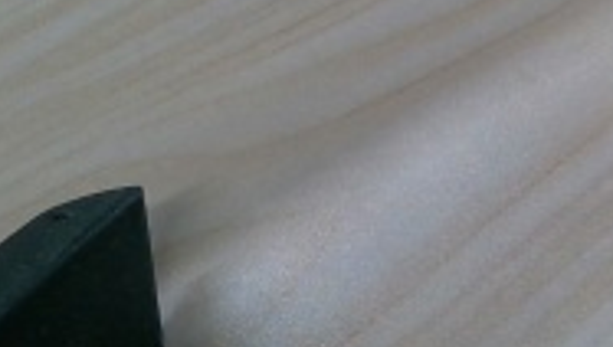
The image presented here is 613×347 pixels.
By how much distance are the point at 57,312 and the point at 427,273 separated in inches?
2.64

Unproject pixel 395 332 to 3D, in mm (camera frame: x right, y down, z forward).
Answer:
(16, 28, 122)

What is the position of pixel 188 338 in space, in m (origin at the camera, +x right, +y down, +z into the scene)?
(-0.020, 0.029, 0.128)

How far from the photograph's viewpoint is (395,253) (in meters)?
0.129

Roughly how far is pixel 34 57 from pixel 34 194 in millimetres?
32

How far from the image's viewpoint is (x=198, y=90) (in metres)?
0.150

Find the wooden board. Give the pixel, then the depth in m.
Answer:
(457, 37), 0.149 m

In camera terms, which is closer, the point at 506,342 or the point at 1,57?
the point at 506,342

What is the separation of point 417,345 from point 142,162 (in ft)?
0.209

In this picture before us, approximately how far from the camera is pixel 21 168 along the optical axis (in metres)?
0.146

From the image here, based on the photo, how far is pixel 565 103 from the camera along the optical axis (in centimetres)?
13.8

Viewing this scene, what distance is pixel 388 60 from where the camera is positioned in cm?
14.8

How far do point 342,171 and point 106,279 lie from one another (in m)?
0.059

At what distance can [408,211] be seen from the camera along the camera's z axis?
0.433ft

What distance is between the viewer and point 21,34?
0.162 metres

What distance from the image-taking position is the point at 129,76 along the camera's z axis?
0.503ft
